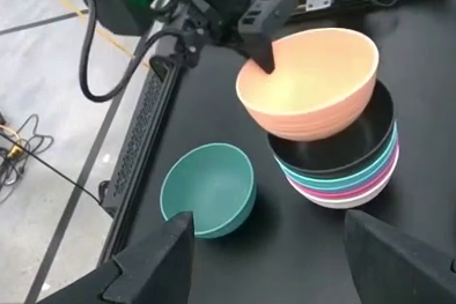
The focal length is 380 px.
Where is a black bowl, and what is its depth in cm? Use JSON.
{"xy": [335, 156], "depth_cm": 40.3}
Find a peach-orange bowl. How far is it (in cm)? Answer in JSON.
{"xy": [324, 65], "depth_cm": 42.8}
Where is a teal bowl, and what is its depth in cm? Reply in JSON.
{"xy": [208, 188], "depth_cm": 60.6}
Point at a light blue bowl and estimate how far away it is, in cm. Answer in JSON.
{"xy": [332, 185], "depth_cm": 42.1}
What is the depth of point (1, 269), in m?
1.95
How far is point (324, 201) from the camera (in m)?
0.46
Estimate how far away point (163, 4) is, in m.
0.36
